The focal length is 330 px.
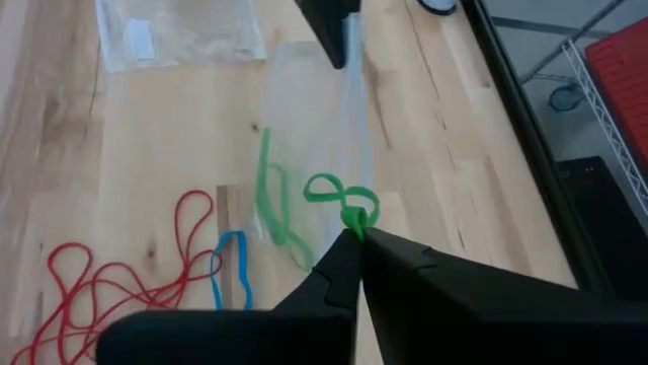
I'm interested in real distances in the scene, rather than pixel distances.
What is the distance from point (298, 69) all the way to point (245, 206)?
0.17m

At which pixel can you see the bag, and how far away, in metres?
(314,122), 0.338 metres

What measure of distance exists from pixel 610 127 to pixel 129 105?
4.354ft

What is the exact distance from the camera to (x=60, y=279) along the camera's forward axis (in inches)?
9.05

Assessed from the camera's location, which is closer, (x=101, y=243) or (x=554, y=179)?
(x=101, y=243)

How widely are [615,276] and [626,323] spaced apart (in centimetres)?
71.4

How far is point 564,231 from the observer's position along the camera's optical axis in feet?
1.18

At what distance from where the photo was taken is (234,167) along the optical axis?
0.30 m

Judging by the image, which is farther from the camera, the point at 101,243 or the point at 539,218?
the point at 539,218

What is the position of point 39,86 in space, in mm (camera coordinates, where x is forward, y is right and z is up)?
(279, -246, 84)

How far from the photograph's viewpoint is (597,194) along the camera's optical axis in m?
0.62

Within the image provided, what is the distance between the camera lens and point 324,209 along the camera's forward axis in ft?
1.00

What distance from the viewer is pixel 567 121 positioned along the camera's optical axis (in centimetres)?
153.3

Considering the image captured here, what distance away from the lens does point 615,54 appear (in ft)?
3.47

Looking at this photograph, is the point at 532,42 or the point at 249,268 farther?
the point at 532,42

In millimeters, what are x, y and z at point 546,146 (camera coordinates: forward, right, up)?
(387, 261, 45)

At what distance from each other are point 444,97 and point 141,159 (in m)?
0.34

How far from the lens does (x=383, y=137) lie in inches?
13.94
